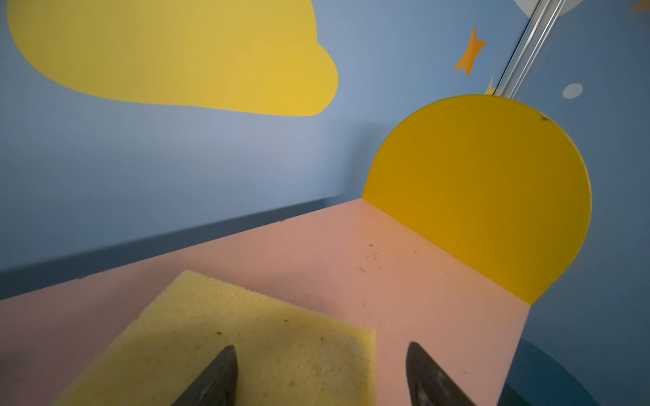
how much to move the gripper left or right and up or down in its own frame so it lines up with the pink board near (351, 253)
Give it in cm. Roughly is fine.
right: 3 cm and down: 3 cm
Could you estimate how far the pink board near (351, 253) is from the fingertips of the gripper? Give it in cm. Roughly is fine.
12 cm
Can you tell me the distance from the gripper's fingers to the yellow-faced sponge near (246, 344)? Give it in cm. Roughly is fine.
3 cm
